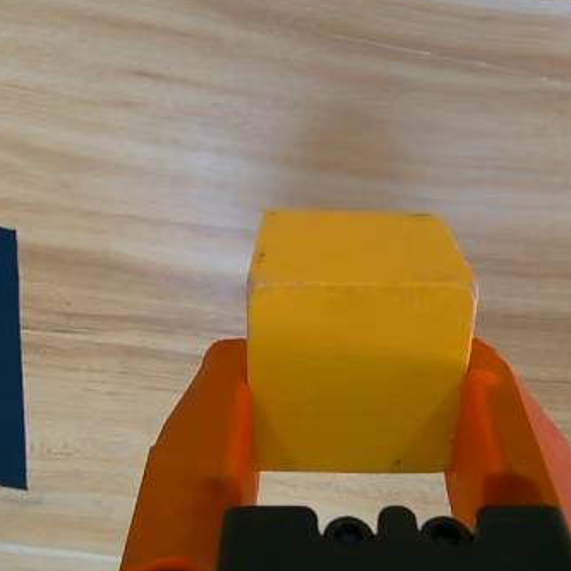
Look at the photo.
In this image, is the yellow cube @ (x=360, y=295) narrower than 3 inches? Yes.
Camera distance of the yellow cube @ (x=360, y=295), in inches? That's 4.6 inches.
